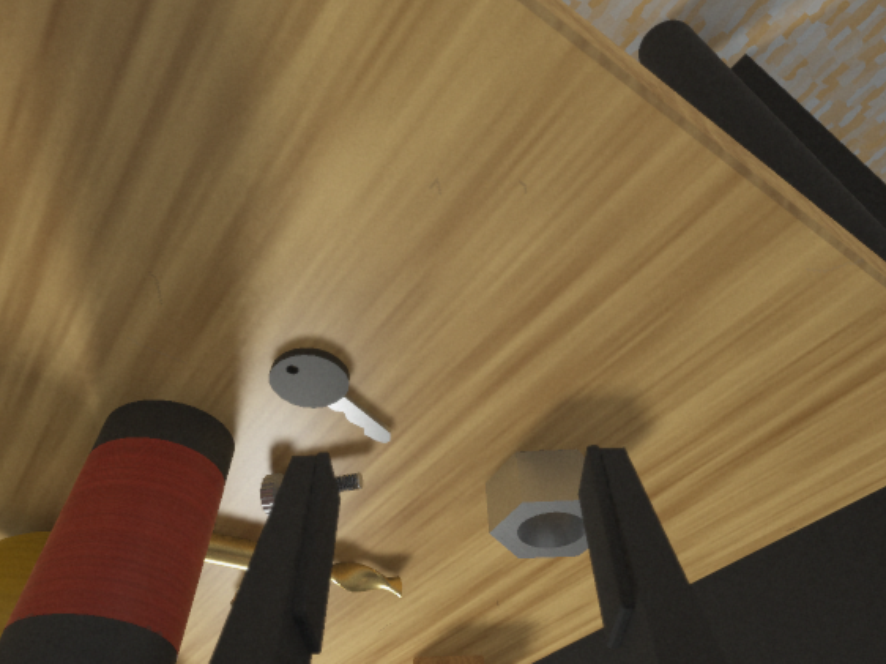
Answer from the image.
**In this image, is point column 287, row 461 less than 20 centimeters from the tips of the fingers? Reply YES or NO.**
YES

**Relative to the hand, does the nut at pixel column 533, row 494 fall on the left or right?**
Right

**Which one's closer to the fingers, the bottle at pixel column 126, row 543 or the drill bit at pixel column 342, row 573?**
The bottle

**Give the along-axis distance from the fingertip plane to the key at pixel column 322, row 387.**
7 centimeters

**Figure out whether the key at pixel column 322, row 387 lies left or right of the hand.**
Left

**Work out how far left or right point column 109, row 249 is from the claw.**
9 centimeters to the left

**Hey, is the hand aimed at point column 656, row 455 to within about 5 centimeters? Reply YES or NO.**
NO

